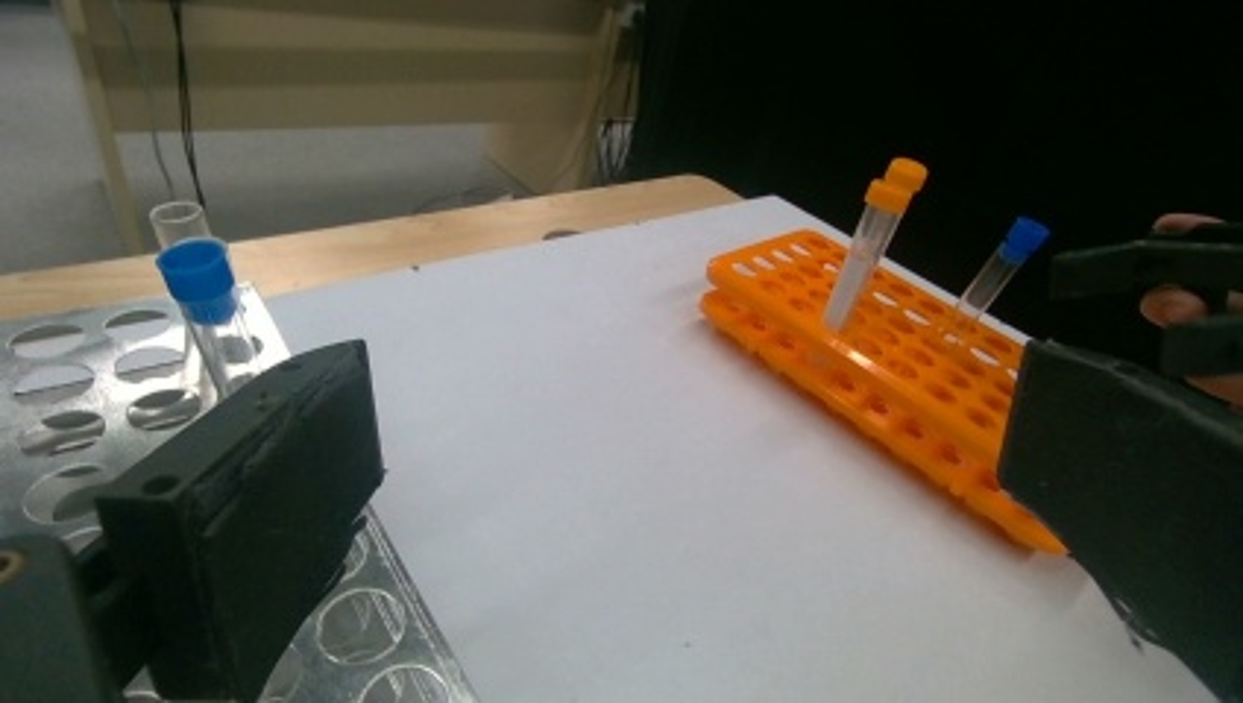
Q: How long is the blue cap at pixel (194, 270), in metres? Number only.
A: 0.024
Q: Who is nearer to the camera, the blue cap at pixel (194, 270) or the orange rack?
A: blue cap
